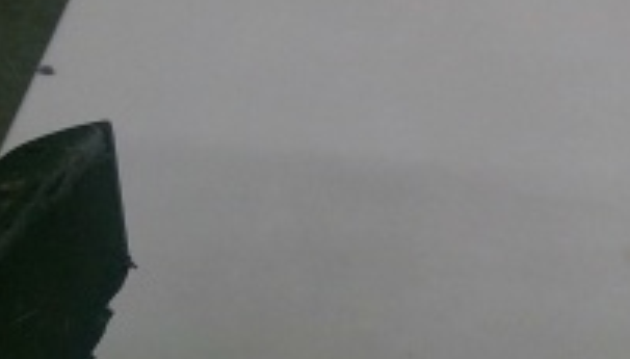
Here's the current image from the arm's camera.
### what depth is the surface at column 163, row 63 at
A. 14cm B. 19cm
B

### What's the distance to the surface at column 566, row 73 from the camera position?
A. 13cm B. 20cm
B

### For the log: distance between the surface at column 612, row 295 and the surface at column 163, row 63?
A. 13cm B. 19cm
A

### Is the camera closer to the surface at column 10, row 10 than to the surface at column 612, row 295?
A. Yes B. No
B

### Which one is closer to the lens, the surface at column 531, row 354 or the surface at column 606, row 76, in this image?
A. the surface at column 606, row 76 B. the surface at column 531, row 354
B

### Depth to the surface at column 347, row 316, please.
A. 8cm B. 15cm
B

